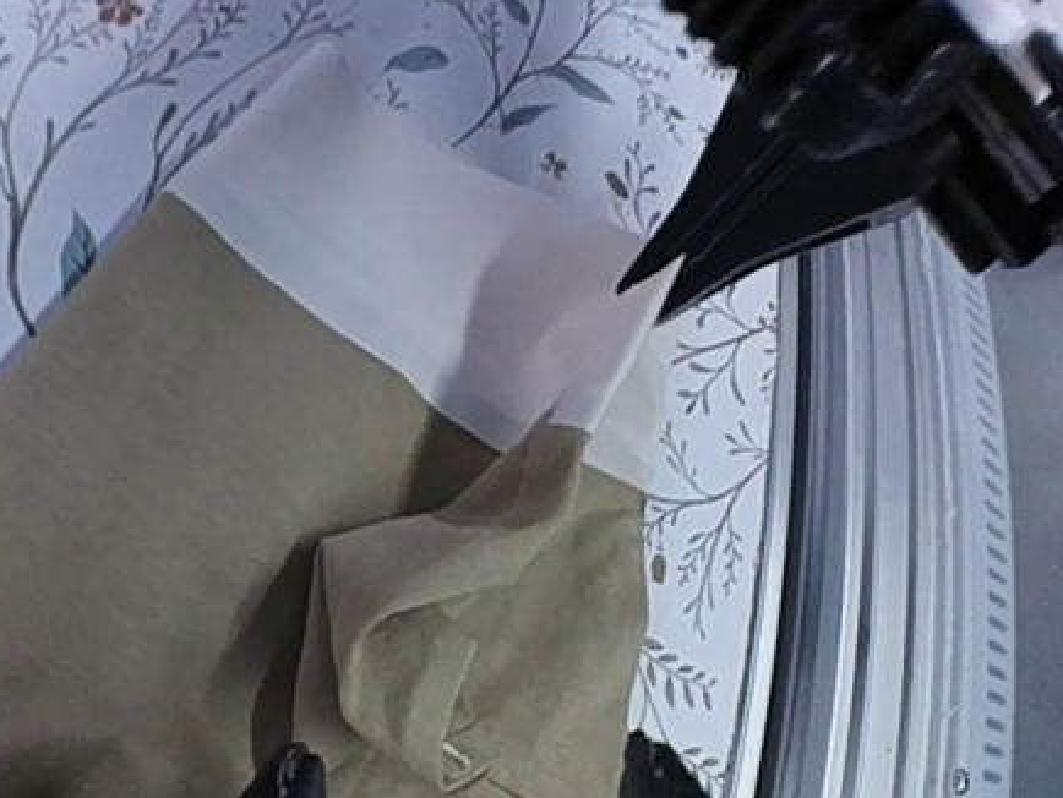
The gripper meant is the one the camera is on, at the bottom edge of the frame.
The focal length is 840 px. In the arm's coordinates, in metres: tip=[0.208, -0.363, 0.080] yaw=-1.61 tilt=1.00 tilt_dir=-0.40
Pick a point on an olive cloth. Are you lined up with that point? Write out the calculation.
Olive cloth: pixel (302, 485)
Going straight down, the gripper lands at: (290, 760)
Gap right in the picture ≈ -0.002 m
Gap up in the picture ≈ 0.058 m
Picture right, in the arm's axes = (cos(yaw), sin(yaw)) = (cos(-1.61), sin(-1.61)) = (-0.039, -0.999)
Picture up, in the arm's axes = (-sin(yaw), cos(yaw)) = (0.999, -0.039)
Move = gap right · picture right + gap up · picture up = -0.002 · (-0.039, -0.999) + 0.058 · (0.999, -0.039) = (0.058, 0.000) m
New position = tip + move = (0.208, -0.363) + (0.058, 0.000) = (0.266, -0.363) m
Length of the move = √(0.058² + 0.000²) = 0.058 m
Lined up (within 0.02 m)? 0.058 ≥ 0.02, so no
